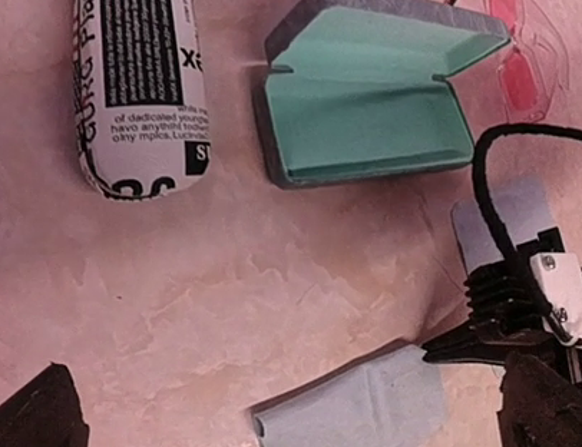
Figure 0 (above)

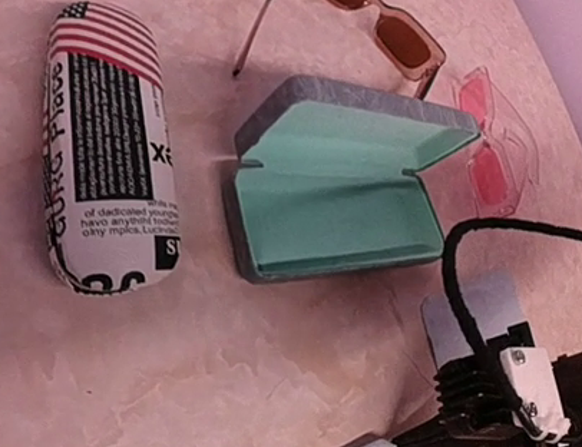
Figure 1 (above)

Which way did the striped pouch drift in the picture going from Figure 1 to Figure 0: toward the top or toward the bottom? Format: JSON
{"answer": "toward the top"}
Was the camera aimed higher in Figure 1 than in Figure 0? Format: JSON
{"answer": "yes"}
